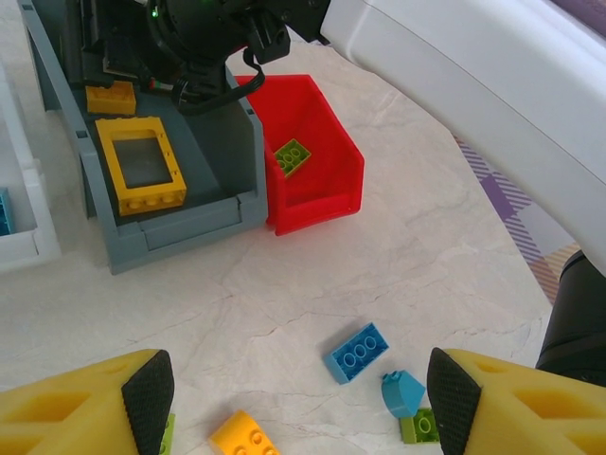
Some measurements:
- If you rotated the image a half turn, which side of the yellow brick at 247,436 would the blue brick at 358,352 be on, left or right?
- Left
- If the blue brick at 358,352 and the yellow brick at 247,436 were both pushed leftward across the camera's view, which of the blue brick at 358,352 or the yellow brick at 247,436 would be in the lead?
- The yellow brick
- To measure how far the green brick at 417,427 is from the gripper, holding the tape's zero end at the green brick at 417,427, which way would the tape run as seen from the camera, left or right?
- Left
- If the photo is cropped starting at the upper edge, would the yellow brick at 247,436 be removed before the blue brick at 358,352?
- No
